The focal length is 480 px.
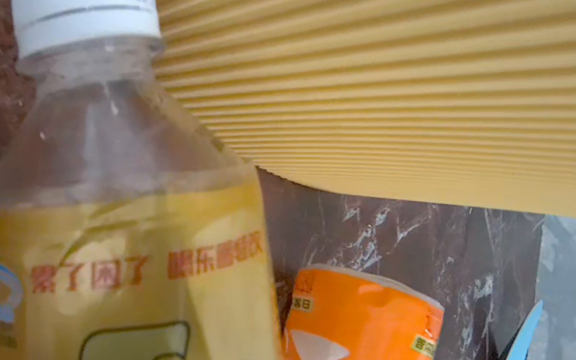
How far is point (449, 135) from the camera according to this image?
133mm

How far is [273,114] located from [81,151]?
74 mm

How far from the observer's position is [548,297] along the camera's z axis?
67.4 centimetres

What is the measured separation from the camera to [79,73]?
0.091m

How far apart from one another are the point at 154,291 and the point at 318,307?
0.420ft

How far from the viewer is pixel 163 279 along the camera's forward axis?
3.08 inches

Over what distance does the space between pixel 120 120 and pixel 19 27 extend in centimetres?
2.7

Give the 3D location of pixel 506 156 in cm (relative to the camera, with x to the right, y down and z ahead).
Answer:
(4.7, -0.4, 13.5)

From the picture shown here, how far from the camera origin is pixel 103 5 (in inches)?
3.52

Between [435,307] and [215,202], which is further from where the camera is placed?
[435,307]

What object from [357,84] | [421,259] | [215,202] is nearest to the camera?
[215,202]

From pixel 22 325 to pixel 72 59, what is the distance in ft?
0.161

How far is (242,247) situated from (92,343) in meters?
0.032

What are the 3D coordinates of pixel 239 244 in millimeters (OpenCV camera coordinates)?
(-9, 11, 91)

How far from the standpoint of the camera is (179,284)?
0.261 ft

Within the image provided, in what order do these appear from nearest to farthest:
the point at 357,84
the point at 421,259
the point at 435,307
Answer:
the point at 357,84, the point at 435,307, the point at 421,259

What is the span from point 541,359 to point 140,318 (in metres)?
0.681

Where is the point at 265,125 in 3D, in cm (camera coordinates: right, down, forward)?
(-0.8, -1.5, 15.6)

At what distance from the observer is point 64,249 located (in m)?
0.073

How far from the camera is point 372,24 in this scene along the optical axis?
0.109 meters

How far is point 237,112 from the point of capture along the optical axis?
0.152 metres

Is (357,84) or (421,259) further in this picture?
(421,259)
